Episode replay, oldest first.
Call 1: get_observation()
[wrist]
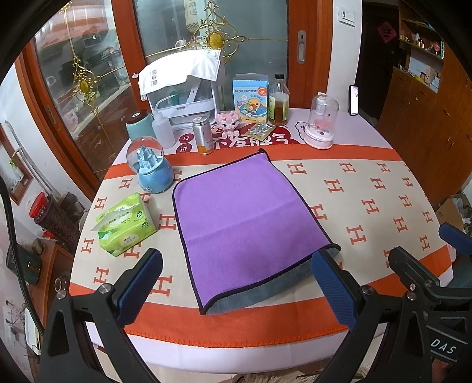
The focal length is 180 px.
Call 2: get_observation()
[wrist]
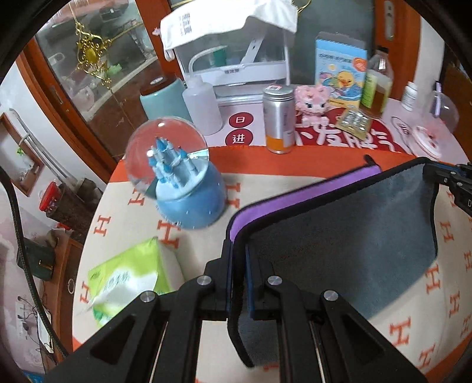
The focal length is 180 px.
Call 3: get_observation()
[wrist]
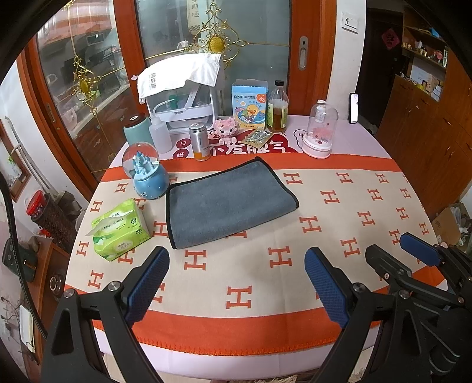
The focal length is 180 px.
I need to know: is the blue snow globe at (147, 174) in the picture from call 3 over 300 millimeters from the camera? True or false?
true
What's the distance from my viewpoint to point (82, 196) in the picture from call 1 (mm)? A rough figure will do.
1087 millimeters
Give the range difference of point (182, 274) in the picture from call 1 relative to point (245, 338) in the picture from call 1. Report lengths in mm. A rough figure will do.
80 millimeters
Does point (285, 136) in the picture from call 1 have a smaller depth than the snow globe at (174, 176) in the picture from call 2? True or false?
false
